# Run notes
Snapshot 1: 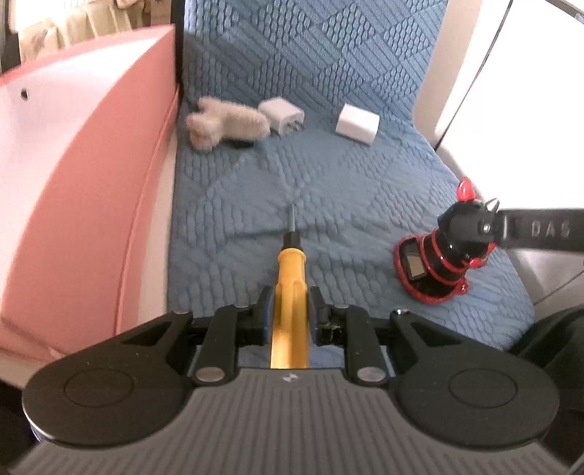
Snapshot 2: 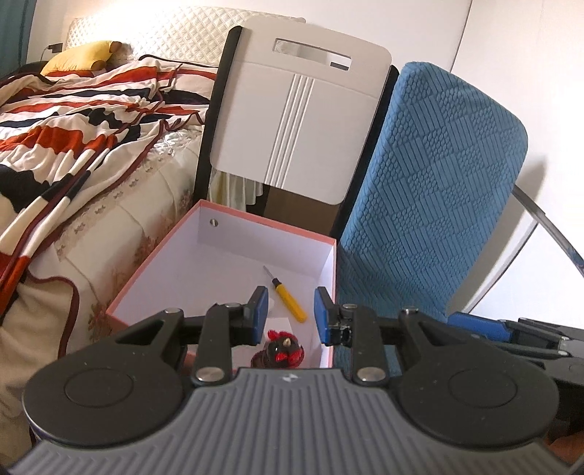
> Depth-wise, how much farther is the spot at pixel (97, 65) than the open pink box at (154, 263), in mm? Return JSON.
{"answer_mm": 805}
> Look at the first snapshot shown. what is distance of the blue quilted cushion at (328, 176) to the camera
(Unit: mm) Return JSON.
{"answer_mm": 295}
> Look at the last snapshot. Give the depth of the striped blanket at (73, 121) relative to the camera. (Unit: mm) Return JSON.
{"answer_mm": 541}
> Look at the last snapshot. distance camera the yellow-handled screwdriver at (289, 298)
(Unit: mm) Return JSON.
{"answer_mm": 612}
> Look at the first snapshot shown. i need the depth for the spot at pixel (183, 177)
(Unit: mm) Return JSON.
{"answer_mm": 260}
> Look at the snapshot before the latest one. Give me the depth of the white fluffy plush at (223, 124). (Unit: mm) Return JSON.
{"answer_mm": 279}
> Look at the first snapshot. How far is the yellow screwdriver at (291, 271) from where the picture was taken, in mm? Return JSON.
{"answer_mm": 156}
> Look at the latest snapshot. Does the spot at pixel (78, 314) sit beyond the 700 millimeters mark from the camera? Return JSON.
{"answer": false}
